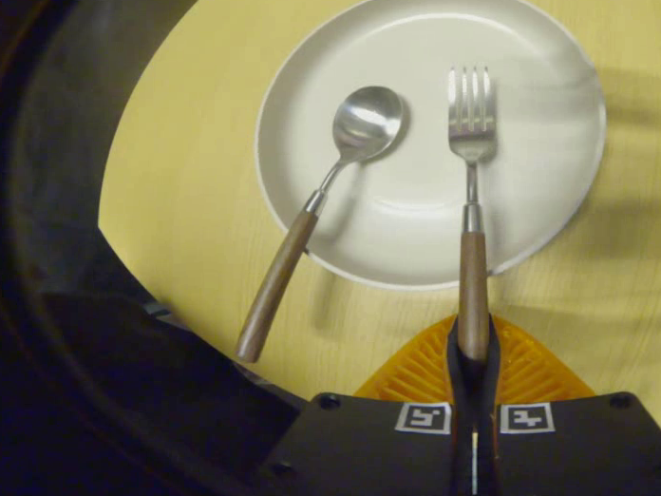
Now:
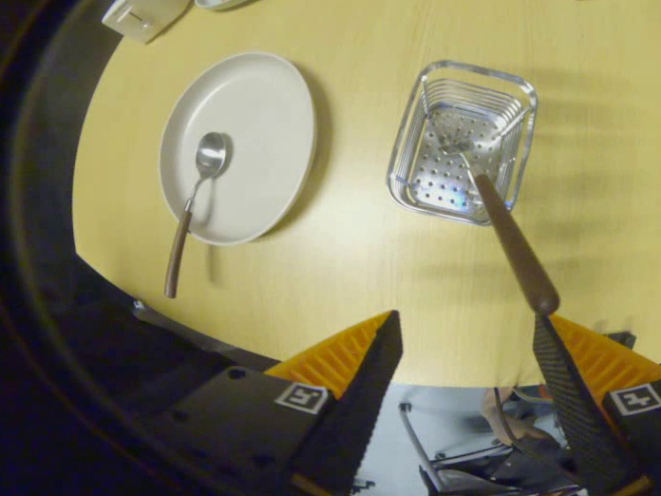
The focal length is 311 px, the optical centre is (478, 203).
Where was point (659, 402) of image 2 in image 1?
on the gripper
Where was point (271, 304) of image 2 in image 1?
hidden
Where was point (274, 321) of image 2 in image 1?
hidden
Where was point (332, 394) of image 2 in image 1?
on the gripper
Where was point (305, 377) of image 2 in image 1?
on the gripper
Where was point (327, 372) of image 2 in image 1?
on the gripper
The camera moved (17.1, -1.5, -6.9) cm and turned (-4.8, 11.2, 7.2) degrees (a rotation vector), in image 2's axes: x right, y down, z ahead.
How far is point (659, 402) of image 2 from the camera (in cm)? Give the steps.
In image 1: it moves with the camera, so can't triangulate
Depth by eye ~ 5.7 cm
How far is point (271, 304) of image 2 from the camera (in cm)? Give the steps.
In image 1: hidden, so can't triangulate
Depth by eye ~ 25.3 cm
